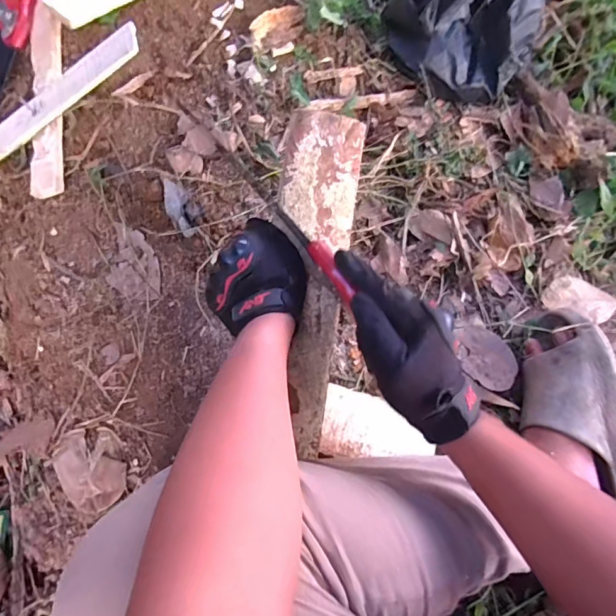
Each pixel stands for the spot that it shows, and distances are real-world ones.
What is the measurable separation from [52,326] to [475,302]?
1.859ft

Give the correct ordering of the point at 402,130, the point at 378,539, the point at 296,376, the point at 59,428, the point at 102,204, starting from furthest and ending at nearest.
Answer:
1. the point at 402,130
2. the point at 102,204
3. the point at 59,428
4. the point at 296,376
5. the point at 378,539

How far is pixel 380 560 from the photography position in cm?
33.1

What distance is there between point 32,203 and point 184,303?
0.255 m

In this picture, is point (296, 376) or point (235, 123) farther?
point (235, 123)

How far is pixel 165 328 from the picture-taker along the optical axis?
556 millimetres

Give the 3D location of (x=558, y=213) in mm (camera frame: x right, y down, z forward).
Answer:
(384, -144, 681)

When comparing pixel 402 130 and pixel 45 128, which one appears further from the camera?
pixel 402 130

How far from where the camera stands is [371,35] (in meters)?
0.778

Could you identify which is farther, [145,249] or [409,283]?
[409,283]

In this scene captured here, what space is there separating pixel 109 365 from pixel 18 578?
288 mm

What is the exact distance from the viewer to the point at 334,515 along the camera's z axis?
336 mm

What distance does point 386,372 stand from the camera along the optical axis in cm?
36.7

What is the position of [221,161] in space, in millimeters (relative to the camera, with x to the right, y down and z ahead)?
(-122, -207, 626)

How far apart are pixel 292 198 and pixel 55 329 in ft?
1.131

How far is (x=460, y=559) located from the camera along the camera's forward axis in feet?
1.247

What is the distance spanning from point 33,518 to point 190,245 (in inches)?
14.53

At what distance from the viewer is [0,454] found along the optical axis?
51.8cm

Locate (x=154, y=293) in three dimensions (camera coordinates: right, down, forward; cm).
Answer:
(-19.5, -1.8, 56.2)

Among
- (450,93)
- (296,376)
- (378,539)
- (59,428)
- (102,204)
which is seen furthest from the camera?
(450,93)

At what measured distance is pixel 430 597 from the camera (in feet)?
1.131

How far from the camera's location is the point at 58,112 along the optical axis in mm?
592

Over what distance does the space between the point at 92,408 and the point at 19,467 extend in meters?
0.104
